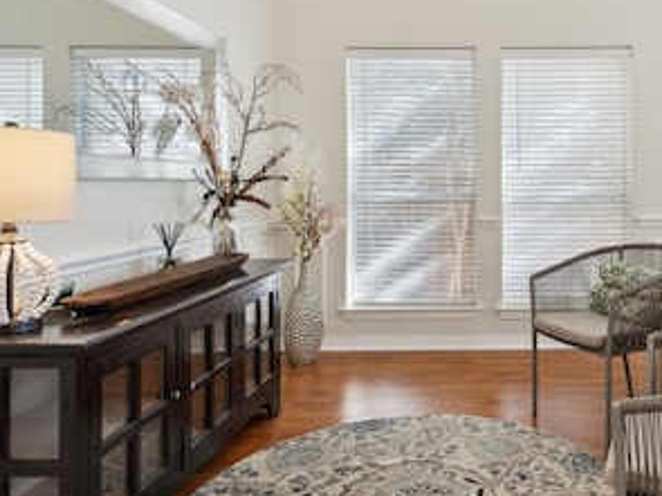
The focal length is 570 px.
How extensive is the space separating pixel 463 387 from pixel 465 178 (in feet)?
4.62

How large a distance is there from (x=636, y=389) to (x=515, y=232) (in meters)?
1.30

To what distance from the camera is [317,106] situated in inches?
160

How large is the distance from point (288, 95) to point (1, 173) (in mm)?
2634

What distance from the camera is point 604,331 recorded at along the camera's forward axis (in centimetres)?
244

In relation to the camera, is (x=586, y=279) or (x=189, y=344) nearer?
(x=189, y=344)

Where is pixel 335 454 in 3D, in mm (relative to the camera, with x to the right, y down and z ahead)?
(61, 870, 2667)

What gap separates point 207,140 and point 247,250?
0.90 metres

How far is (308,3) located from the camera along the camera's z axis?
13.1ft

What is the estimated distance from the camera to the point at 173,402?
224 centimetres

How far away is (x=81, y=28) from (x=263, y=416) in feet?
6.32

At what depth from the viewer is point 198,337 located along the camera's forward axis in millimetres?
2394

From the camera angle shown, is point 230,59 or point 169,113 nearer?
point 169,113

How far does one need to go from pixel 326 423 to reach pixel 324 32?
2.53 m

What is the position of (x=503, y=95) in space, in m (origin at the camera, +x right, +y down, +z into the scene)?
(1.19, -1.05, 3.72)

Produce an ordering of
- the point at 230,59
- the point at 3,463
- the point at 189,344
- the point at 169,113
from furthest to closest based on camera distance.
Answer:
1. the point at 230,59
2. the point at 169,113
3. the point at 189,344
4. the point at 3,463

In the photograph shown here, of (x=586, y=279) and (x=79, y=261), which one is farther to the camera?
(x=586, y=279)

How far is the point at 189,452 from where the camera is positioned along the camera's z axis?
2.36 metres

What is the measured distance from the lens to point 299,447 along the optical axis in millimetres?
2771

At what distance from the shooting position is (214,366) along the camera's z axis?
8.26ft

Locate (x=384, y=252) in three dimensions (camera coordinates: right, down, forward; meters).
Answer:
(0.41, 0.02, 4.09)

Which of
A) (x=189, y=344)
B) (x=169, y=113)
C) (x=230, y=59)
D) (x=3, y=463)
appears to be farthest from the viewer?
(x=230, y=59)

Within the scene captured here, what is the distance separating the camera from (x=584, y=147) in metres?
3.64
